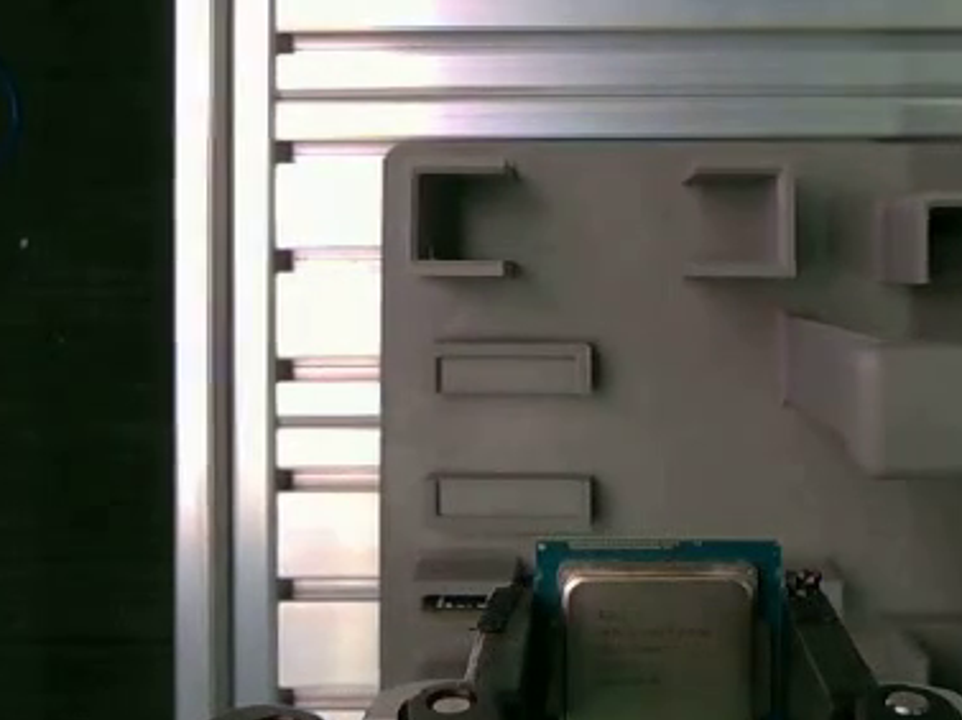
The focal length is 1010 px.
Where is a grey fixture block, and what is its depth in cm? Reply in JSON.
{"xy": [902, 404], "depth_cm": 22.3}
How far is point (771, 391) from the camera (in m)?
0.36
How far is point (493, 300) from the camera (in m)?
0.36
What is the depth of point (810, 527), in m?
0.36
